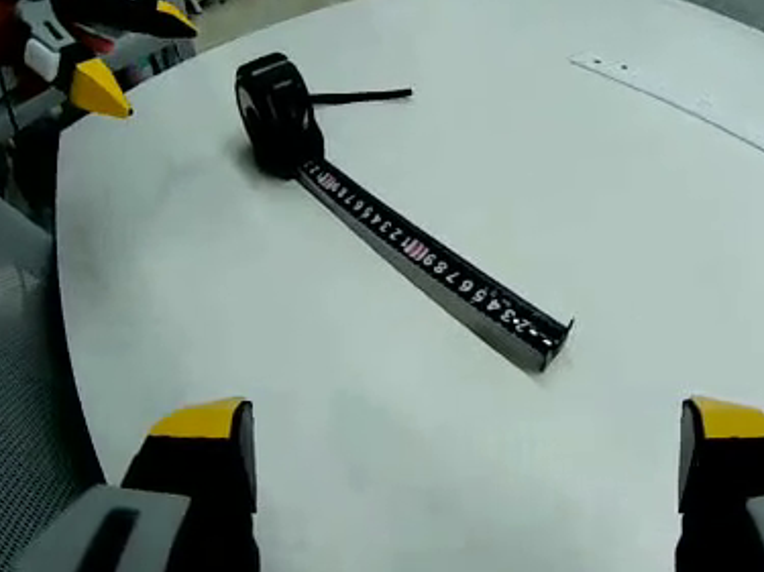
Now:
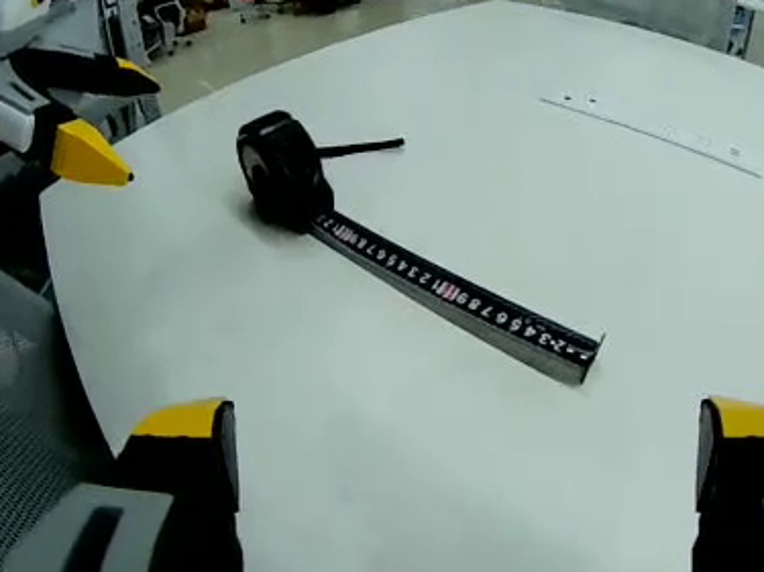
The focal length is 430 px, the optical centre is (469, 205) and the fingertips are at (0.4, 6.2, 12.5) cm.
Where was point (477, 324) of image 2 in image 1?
[439, 290]
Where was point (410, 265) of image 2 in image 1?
[384, 219]
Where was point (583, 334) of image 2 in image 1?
[551, 317]
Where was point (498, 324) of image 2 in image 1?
[460, 293]
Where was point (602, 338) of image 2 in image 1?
[570, 324]
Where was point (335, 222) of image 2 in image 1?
[320, 170]
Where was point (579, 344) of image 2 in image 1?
[544, 326]
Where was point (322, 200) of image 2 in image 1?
[312, 146]
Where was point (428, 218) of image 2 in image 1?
[419, 174]
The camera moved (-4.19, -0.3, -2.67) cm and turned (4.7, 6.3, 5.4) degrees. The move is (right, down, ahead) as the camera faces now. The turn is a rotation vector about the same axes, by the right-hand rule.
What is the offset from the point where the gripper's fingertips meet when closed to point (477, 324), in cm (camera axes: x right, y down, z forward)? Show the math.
Match in image 1: (439, 290)
Lens distortion: small
Corrected for the turn = (439, 290) rotated by (-4.7, -6.3, -5.4) degrees = (400, 334)
Disparity in x = 400 - 477 = -77 px
Pixels from centre = 400 - 469 = -69 px
Depth = (focal length · move right - pixels from centre · move ahead) / disparity = (430 · (-4.19) - (-69) · (-2.67)) / (-77) = (-1801.7 - 184.23) / (-77) = -1985.93 / (-77) = 25.8 cm
Right of the camera ≈ 0.5 cm
Down from the camera ≈ 7.3 cm
From the fingertips = (right, down, depth) - fingertips = (0.5, 7.3, 25.8) - (0.4, 6.2, 12.5) = (0.1, 1.1, 13.3) cm
Would the fingertips close on that exact spot? no
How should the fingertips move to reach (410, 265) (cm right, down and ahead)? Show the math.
Match in image 1: (384, 219)
Lens distortion: small
Corrected for the turn = (384, 219) rotated by (-4.7, -6.3, -5.4) degrees = (336, 266)
Disparity in x = 336 - 410 = -74 px
Pixels from centre = 336 - 469 = -133 px
Depth = (focal length · move right - pixels from centre · move ahead) / disparity = (430 · (-4.19) - (-133) · (-2.67)) / (-74) = (-1801.7 - 355.11) / (-74) = -2156.81 / (-74) = 29.1 cm
Right of the camera ≈ -4.1 cm
Down from the camera ≈ 4.2 cm
From the fingertips = (right, down, depth) - fingertips = (-4.1, 4.2, 29.1) - (0.4, 6.2, 12.5) = (-4.5, -2.0, 16.6) cm
Would the fingertips close on that exact spot? no
